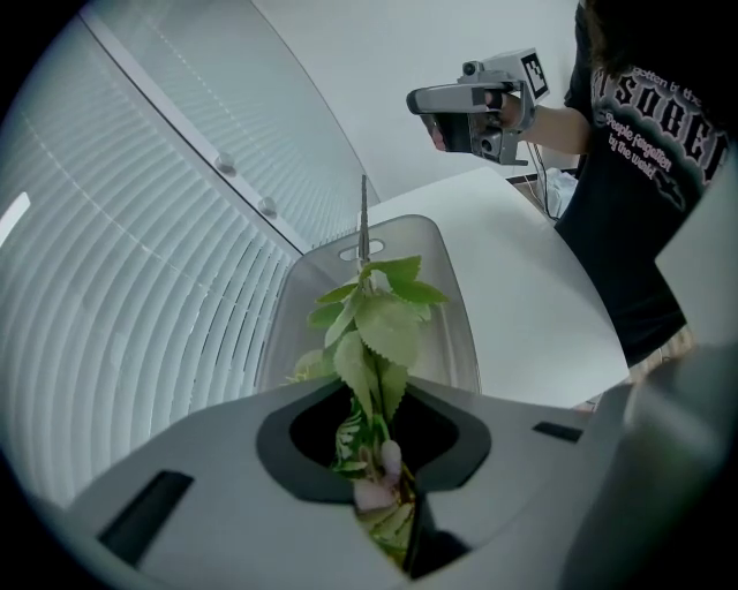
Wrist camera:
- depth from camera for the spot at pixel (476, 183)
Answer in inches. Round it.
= 21
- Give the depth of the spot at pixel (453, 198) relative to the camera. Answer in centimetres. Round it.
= 55
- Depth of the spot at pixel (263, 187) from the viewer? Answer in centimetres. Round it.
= 31
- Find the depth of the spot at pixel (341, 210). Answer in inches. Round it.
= 26
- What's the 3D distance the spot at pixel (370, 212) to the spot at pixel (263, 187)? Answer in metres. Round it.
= 0.50
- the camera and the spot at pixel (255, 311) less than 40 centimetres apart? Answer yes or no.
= yes
